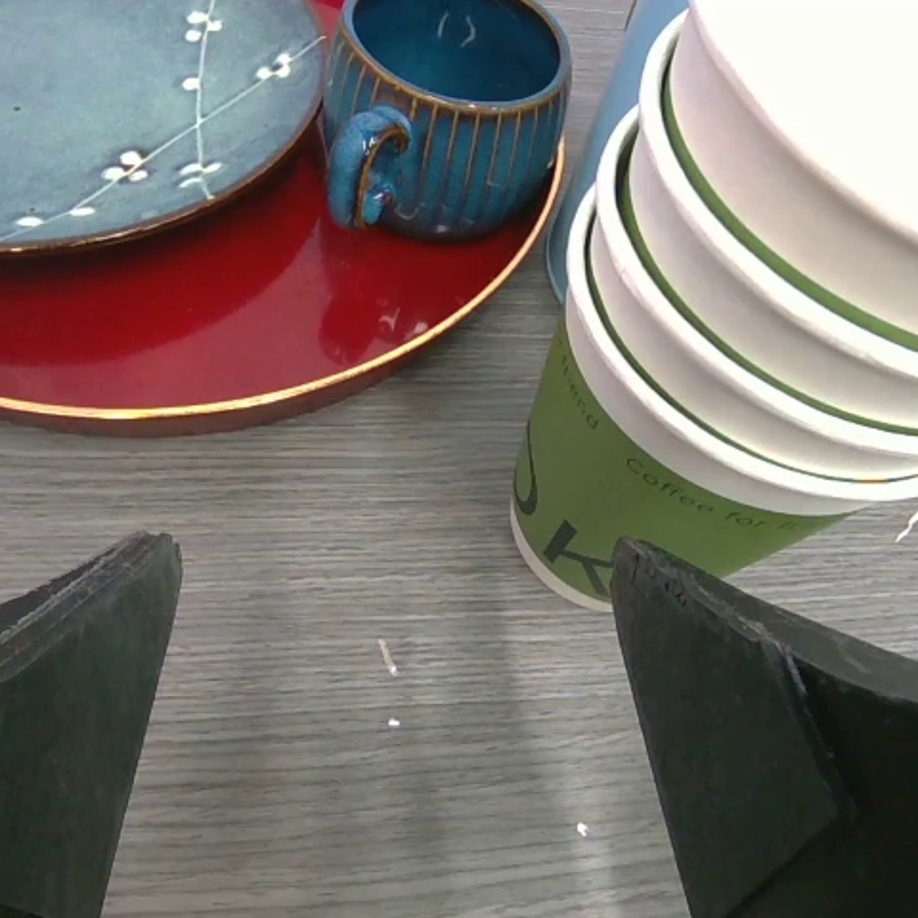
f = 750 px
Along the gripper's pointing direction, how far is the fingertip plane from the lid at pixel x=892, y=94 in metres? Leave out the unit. 0.009
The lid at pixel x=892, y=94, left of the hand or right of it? right
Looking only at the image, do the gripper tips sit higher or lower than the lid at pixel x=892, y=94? lower
